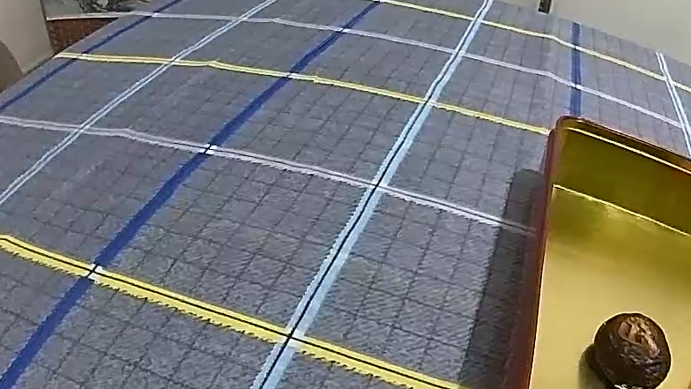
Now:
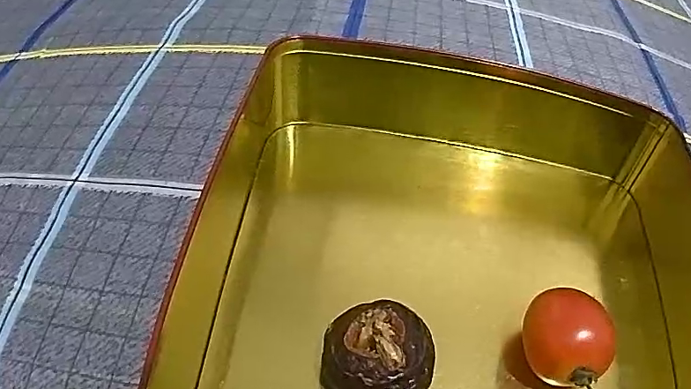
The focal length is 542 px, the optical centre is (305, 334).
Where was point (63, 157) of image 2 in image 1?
[360, 165]
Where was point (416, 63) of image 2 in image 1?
[644, 154]
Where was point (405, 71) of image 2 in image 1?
[635, 158]
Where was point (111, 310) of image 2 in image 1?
[425, 288]
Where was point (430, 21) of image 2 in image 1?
[631, 128]
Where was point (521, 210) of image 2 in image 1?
out of view
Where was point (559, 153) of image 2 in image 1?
out of view
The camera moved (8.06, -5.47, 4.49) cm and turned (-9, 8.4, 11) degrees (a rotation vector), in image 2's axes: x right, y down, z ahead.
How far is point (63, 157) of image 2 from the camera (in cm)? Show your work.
In image 1: (360, 165)
Lens distortion: too large to triangulate
Estimated depth ≈ 22.7 cm
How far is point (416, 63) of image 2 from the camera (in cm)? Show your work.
In image 1: (644, 154)
Lens distortion: too large to triangulate
Estimated depth ≈ 19.3 cm
